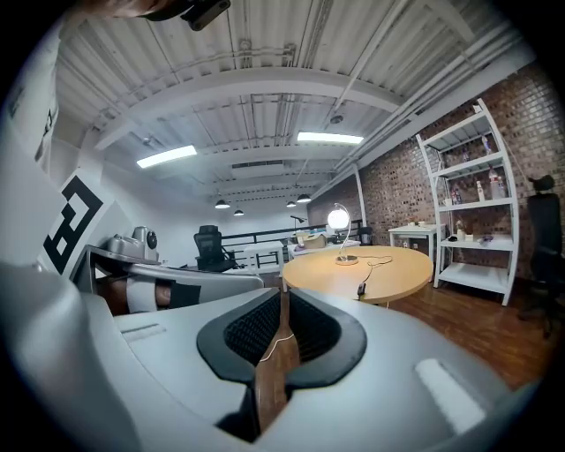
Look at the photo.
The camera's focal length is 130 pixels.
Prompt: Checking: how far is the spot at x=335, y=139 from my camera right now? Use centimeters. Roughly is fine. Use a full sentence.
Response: In this image, the depth of the spot at x=335, y=139 is roughly 195 centimeters.

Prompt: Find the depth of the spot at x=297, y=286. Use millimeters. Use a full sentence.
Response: Along the camera's viewing axis, the spot at x=297, y=286 is 604 millimeters out.

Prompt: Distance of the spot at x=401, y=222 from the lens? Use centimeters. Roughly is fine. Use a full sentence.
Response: The camera sees the spot at x=401, y=222 at a depth of 221 centimeters.

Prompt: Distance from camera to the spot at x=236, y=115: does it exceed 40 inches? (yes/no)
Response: yes

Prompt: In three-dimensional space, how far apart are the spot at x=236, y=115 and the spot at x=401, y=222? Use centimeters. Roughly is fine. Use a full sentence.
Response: The distance from the spot at x=236, y=115 to the spot at x=401, y=222 is 370 centimeters.

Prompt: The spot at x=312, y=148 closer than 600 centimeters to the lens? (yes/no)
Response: yes

